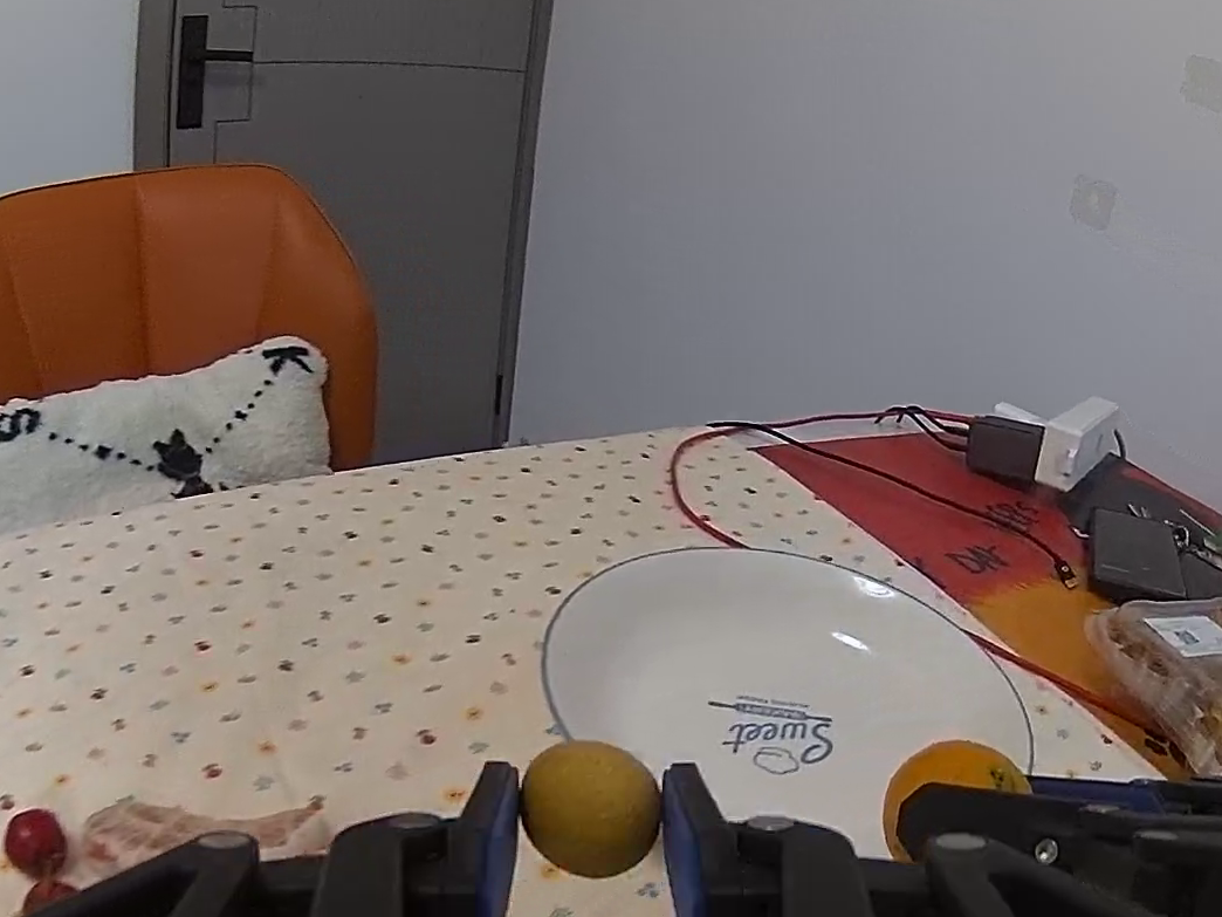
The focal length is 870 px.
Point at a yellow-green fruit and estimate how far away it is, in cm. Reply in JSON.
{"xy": [590, 796], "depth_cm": 13.4}
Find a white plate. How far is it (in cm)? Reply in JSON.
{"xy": [784, 675], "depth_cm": 39.8}
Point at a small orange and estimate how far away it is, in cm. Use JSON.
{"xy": [967, 765], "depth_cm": 18.0}
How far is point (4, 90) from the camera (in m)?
1.182
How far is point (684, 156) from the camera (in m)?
1.394
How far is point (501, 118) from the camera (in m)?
1.752
